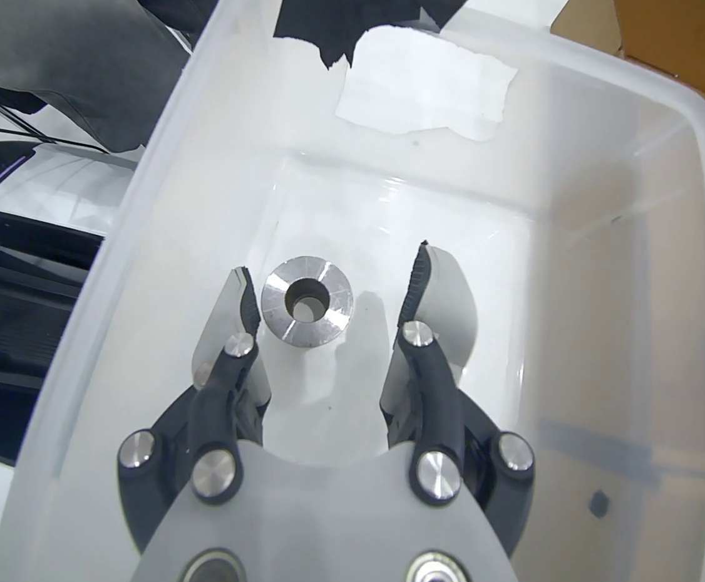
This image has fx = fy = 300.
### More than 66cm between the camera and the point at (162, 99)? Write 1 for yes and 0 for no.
0

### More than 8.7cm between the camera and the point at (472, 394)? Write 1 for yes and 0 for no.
1

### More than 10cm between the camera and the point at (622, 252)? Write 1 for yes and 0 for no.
1

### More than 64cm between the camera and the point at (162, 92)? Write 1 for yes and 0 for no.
0

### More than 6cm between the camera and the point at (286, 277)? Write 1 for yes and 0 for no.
1

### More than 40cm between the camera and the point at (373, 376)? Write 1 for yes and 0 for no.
0

